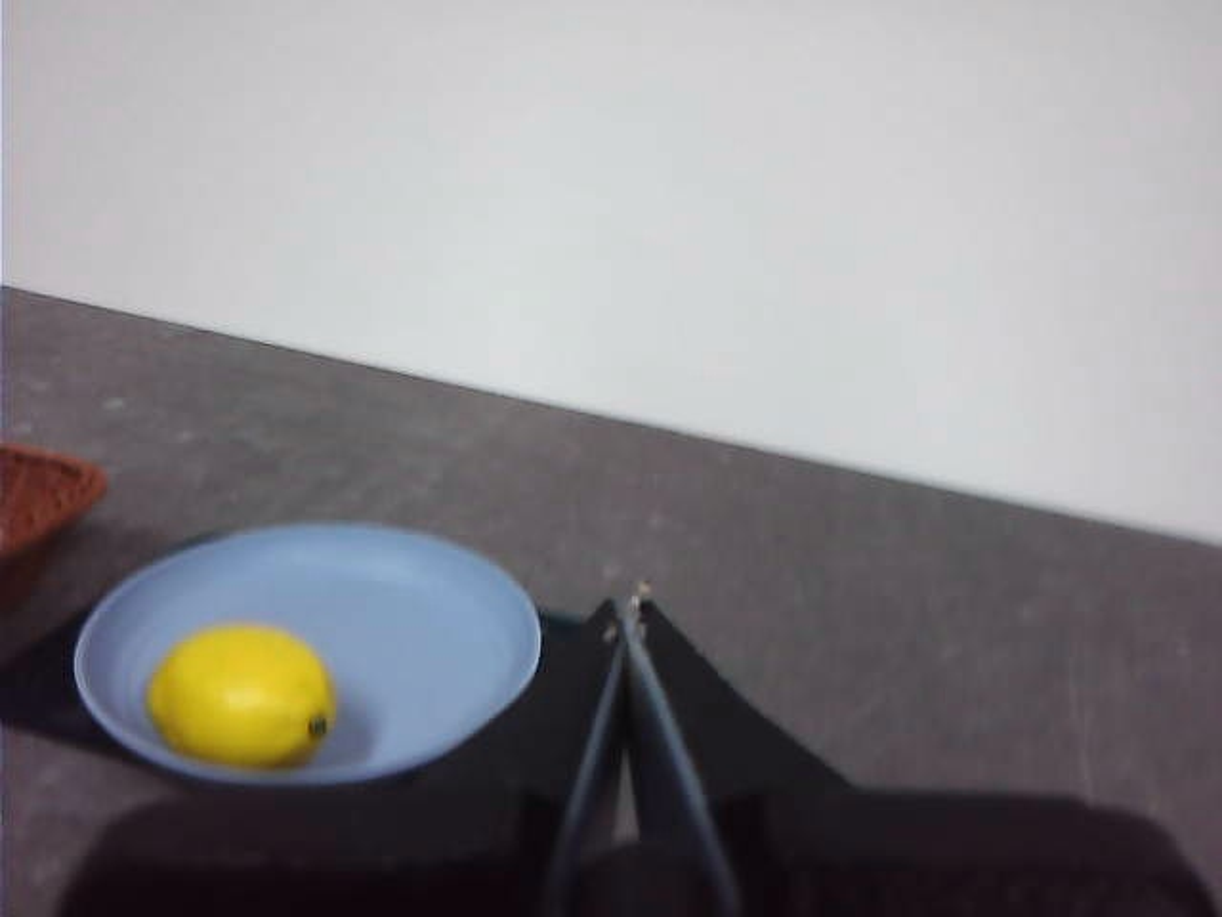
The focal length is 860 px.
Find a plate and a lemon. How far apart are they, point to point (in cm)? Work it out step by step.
Plate: pixel (457, 612), depth ≈ 46.1 cm
Lemon: pixel (241, 698), depth ≈ 32.3 cm
Gap in the image plane ≈ 5.4 cm
Depth gap = 46.1 - 32.3 = 13.8 cm
Distance = √(gap in the image plane² + depth gap²) = √(5.4² + 13.8²) = 14.8 cm
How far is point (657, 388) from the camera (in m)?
0.801
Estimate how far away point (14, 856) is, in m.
0.308
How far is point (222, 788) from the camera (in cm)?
32.8
